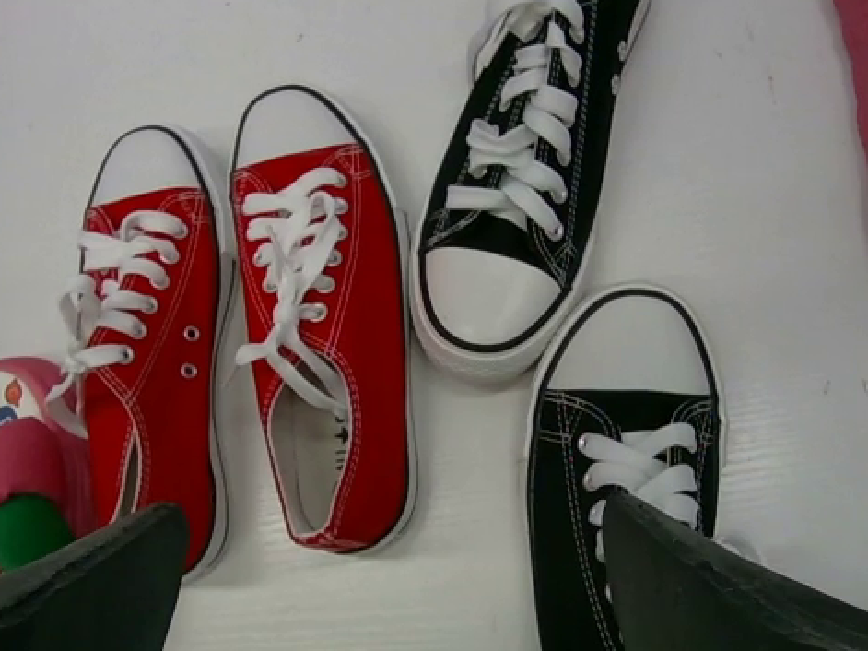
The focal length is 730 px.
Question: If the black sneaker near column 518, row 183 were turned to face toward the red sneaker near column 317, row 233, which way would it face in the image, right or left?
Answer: Left

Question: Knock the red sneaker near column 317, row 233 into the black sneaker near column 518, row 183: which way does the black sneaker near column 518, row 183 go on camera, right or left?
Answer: Right

